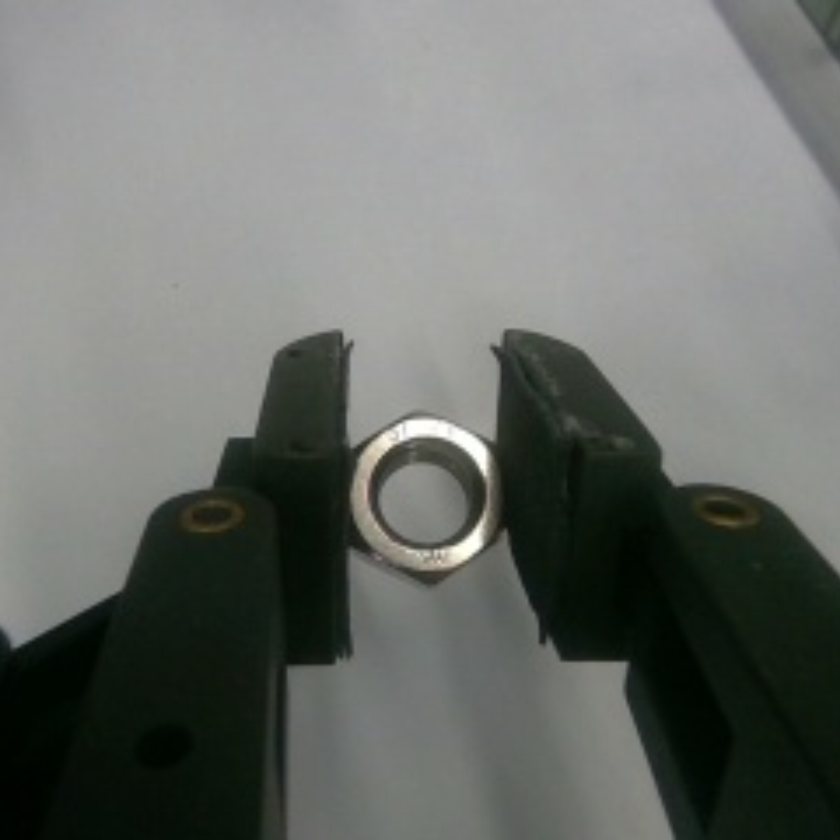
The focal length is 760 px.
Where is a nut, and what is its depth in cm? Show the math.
Location: (418, 439)
Edges: (425, 414), (425, 582)
Apparent size = 582 - 414 = 168 px
Physical size: about 2.0 cm
Depth = focal length * physical size / apparent size = 760 * 2.0 / 168 = 9.0 cm
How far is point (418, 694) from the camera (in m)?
0.125
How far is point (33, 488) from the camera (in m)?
0.147
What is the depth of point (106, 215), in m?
0.164
